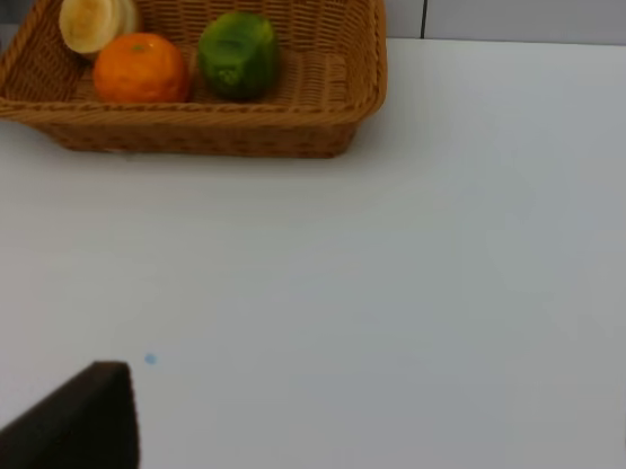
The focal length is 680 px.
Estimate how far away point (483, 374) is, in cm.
42.5
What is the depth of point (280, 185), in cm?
53.8
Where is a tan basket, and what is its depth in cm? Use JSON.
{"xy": [329, 20], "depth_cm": 63.4}
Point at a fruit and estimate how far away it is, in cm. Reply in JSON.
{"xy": [141, 68], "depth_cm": 52.2}
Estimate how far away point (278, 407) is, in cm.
40.8
